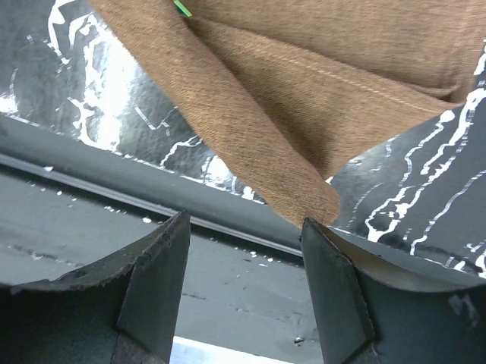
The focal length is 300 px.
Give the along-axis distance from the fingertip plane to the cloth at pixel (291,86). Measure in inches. 2.3
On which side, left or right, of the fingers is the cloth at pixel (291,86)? right
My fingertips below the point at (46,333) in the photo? no
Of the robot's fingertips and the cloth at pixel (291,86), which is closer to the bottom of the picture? the robot's fingertips
